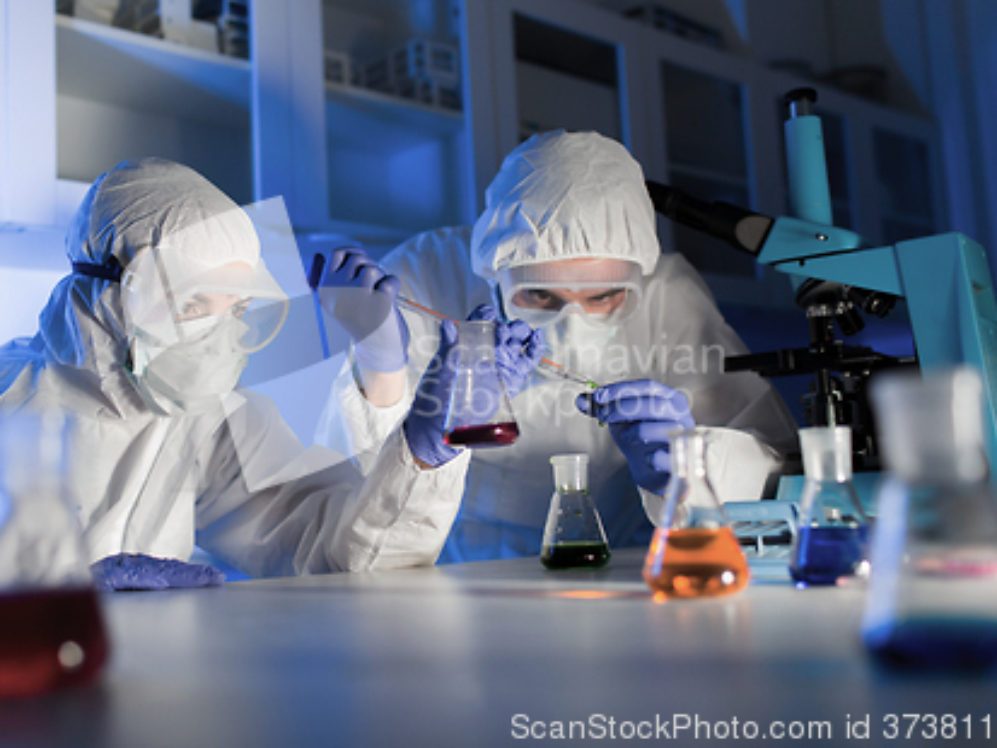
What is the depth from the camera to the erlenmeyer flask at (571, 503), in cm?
109.5
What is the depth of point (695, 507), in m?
0.750
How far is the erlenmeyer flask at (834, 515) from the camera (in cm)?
73.8
